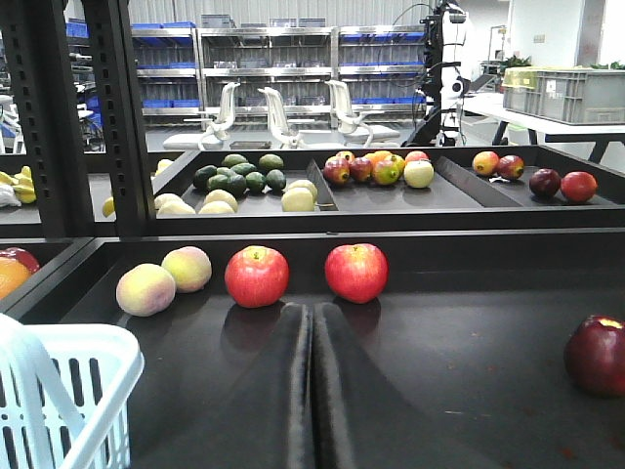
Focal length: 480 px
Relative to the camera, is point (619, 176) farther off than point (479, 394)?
yes
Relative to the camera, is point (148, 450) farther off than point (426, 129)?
no
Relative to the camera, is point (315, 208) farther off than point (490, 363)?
yes
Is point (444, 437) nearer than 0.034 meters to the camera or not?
no
